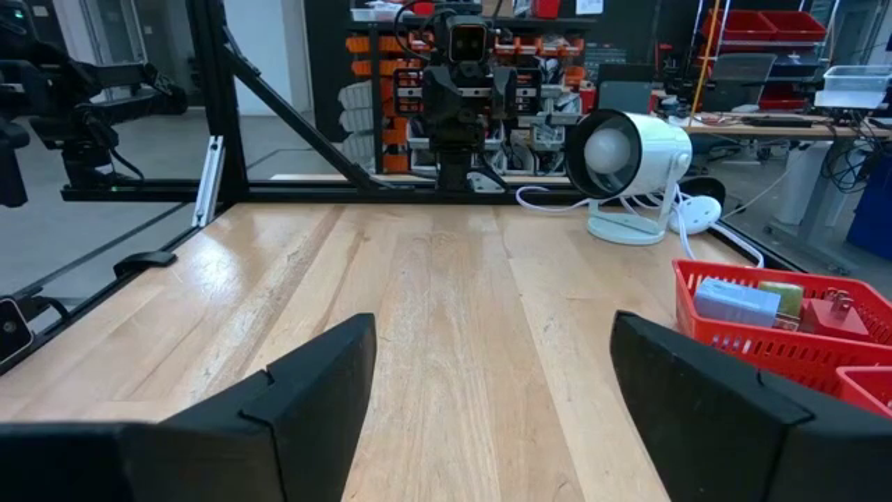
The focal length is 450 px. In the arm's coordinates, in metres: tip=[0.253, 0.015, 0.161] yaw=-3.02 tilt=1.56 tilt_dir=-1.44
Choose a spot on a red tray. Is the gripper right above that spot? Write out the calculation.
Red tray: at (803, 356)
Going straight down, the gripper lands: below the image
Gap right in the image ~ 0.233 m
Gap up in the image ~ 0.167 m
Image right, in the arm's axes = (cos(yaw), sin(yaw)) = (cos(-3.02), sin(-3.02)) = (-0.993, -0.121)
Image up, in the arm's axes = (-sin(yaw), cos(yaw)) = (0.121, -0.993)
Move = gap right * image right + gap up * image up = 0.233 * (-0.993, -0.121) + 0.167 * (0.121, -0.993) = (-0.211, -0.194) m
Target = tip + move = (0.253, 0.015) + (-0.211, -0.194) = (0.042, -0.179) m
Length of the move = sqrt((-0.211)**2 + (-0.194)**2) = 0.287 m
Lined up (within 0.02 m)? 0.287 >= 0.02, so no
